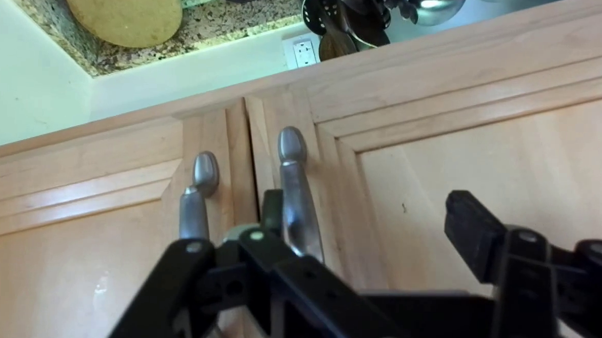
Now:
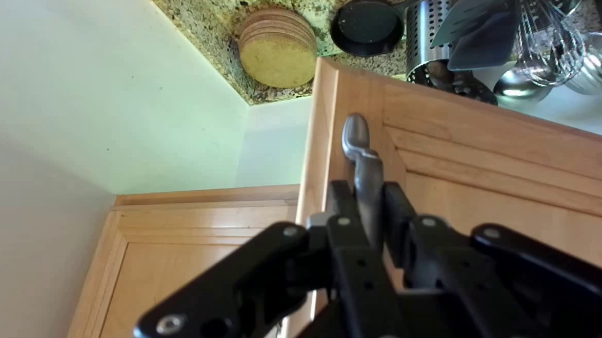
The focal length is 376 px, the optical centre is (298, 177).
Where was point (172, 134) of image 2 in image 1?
out of view
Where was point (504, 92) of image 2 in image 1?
[422, 4]
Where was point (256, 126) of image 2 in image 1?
[106, 101]
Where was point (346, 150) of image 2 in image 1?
moved
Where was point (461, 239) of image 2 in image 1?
on the gripper
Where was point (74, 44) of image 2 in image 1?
out of view
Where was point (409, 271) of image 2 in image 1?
on the gripper
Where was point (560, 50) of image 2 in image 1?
out of view
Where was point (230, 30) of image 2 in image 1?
out of view
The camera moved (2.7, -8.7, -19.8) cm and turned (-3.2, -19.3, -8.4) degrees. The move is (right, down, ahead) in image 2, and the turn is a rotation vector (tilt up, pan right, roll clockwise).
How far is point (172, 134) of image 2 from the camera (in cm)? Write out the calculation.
Same point in image 1: out of view, so can't triangulate
Estimated depth ≈ 76.4 cm
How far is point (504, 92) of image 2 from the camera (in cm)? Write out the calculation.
Same point in image 1: (422, 4)
Lens distortion: small
Without the rotation = (422, 4) rotated by (3.2, 19.3, 8.4) degrees = (629, -27)
Shift in x = 629 - 504 = 125 px
Pixels from centre = 629 - 298 = 331 px
Depth = (focal length · move right - pixels from centre · move ahead) / shift = (376 · 2.7 - 331 · (-19.8)) / 125 = (1015.2 - (-6553.8)) / 125 = 7569 / 125 = 60.6 cm
